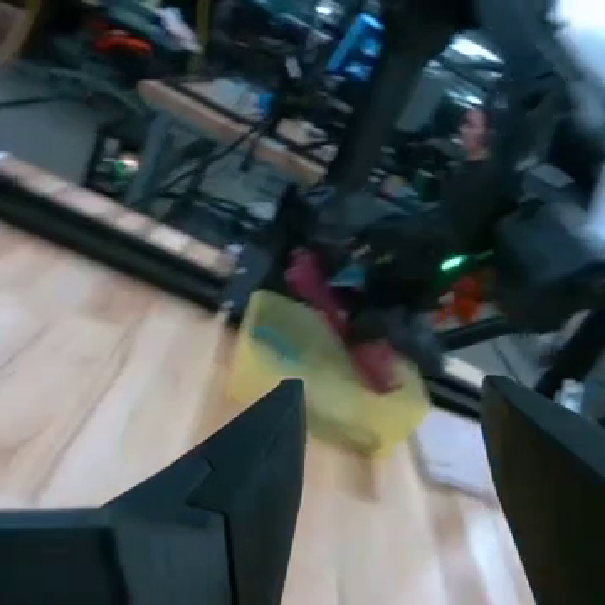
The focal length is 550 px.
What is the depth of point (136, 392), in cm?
43.6
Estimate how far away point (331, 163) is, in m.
0.57
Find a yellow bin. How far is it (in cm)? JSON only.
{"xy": [291, 347], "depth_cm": 52.2}
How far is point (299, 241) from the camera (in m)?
0.55
